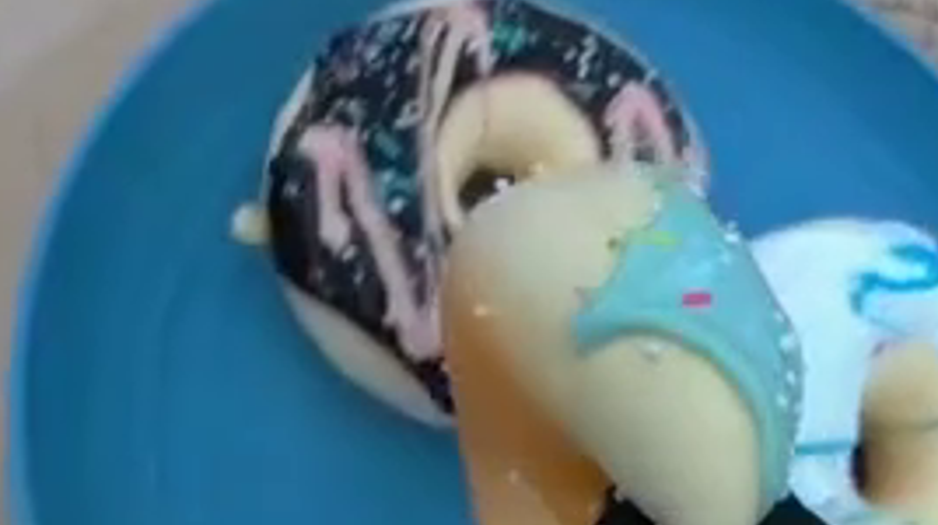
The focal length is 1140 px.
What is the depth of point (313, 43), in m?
0.20
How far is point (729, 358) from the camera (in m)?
0.09
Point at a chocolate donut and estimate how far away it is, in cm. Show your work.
Location: (474, 92)
Edge pixels: (298, 314), (600, 33)
Size in the image = √((600 − 298)² + (314 − 33)²) = 413 px
Physical size ≈ 7.5 cm
Depth = focal length × physical size ÷ size in the image = 1140 × 7.5 ÷ 413 = 20.7 cm
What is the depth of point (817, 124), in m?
0.24
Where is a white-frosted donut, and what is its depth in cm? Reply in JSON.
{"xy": [925, 442], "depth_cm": 19.1}
